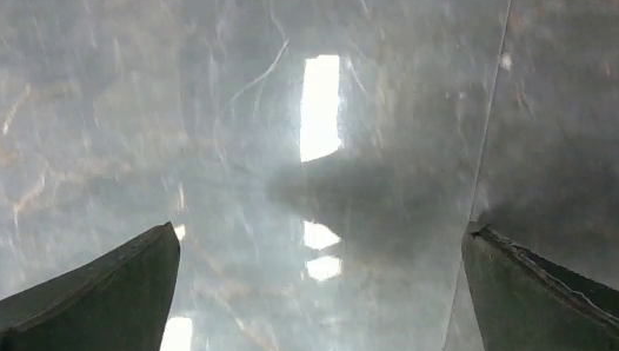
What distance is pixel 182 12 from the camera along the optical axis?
0.18 metres

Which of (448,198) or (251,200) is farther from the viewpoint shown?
(251,200)

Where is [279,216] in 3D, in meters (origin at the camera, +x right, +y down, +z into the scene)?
(-0.011, 0.015, 0.183)

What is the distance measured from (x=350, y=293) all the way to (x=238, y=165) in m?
0.06

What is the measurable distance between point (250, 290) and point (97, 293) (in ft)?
0.34

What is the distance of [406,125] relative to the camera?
6.09 inches

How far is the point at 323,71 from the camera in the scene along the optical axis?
6.45 inches

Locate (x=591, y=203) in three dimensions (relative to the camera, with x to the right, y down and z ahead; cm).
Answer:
(7.6, 0.7, 13.4)

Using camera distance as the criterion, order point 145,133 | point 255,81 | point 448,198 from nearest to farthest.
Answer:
point 448,198 → point 255,81 → point 145,133

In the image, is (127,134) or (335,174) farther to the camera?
(127,134)

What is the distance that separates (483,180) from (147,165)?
0.13 meters

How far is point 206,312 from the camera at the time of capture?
0.690 ft

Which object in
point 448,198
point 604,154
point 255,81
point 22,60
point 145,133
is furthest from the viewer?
point 22,60

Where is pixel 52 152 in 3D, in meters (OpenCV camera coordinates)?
(-0.117, -0.010, 0.236)

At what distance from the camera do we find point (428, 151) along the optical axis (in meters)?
0.15

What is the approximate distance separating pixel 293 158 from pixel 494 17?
0.08 m

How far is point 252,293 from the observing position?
197 mm

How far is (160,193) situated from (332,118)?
8.4 cm

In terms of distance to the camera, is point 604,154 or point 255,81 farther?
point 255,81

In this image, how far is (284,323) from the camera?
0.631ft

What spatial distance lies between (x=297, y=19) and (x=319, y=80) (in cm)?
2.1

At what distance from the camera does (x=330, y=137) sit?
0.17m

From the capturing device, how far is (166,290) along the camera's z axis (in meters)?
0.14
